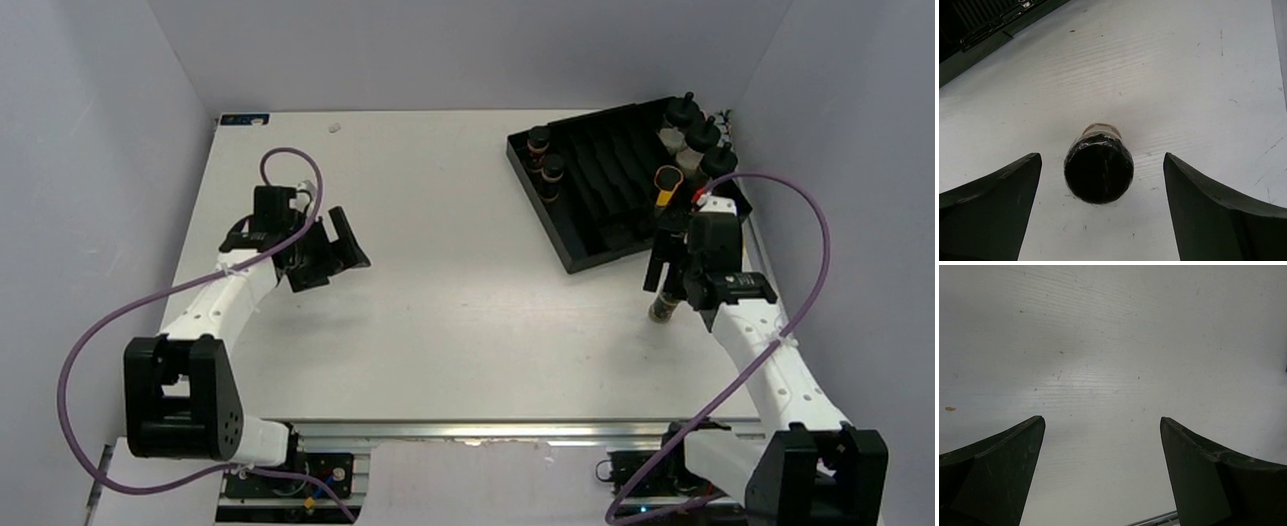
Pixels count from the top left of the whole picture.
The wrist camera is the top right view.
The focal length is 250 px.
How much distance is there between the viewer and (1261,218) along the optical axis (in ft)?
0.18

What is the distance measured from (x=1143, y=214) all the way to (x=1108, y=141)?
5.77 inches

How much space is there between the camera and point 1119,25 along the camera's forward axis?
0.23 m

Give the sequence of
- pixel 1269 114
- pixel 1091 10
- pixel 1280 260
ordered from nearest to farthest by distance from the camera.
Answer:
pixel 1280 260
pixel 1091 10
pixel 1269 114

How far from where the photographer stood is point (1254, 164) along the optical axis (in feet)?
0.84

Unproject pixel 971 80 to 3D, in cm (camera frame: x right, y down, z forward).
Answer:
(-13.4, -4.7, 23.2)

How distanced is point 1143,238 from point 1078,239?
69 mm

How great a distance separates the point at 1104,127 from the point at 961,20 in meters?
0.15

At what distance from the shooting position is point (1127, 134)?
0.25 metres

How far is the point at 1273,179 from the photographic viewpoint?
259 mm

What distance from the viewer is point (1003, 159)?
0.24m

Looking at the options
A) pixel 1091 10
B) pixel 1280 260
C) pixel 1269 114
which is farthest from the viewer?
pixel 1269 114

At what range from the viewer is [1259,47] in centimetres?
24.0

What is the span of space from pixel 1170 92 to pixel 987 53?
0.566 feet

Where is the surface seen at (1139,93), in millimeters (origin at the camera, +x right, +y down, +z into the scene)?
(26, -36, 241)

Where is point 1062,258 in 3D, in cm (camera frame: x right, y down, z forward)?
(-5.4, 13.7, 26.1)

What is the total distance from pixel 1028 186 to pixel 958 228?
57 millimetres

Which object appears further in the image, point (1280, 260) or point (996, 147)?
point (996, 147)

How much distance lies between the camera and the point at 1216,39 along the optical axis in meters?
0.24

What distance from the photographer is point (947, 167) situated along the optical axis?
243 mm

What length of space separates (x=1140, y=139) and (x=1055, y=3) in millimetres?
142

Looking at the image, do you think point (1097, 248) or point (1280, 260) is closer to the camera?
point (1280, 260)
